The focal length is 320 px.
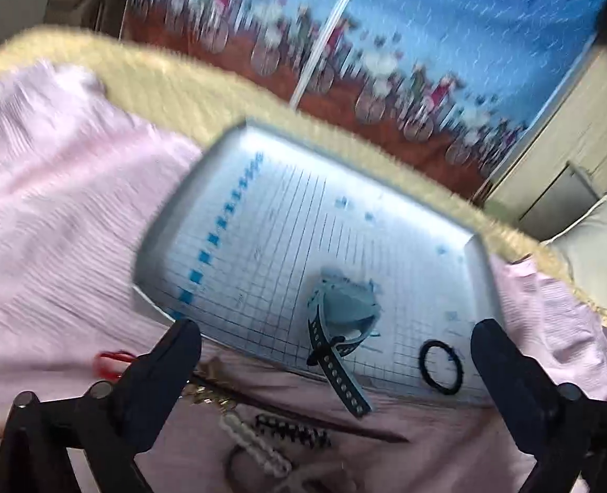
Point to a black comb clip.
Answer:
(292, 434)

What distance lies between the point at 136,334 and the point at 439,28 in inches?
38.46

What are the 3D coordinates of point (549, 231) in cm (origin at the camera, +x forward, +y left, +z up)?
(97.7, -94.4, 4.5)

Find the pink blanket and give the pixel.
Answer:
(44, 201)

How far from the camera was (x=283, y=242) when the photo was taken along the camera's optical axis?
0.297 m

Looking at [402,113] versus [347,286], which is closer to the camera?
[347,286]

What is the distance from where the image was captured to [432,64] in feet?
2.545

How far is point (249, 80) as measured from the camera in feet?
3.053

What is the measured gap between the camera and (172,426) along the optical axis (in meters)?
0.164

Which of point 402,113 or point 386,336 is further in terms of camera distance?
point 402,113

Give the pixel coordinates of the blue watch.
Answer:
(342, 321)

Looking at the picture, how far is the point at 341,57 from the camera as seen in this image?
2.703 feet

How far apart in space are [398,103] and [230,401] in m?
0.942

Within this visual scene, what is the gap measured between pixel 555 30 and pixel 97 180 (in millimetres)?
1175

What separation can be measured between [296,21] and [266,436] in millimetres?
969

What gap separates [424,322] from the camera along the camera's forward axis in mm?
304

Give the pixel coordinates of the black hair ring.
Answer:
(442, 367)

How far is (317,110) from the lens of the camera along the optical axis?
0.968 metres

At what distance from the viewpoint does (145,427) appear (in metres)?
0.066

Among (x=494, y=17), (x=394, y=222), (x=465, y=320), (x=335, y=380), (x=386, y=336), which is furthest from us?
(x=494, y=17)

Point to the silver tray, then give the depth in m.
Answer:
(175, 237), 0.251 m

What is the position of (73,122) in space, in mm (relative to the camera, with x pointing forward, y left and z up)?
(218, 211, 106)
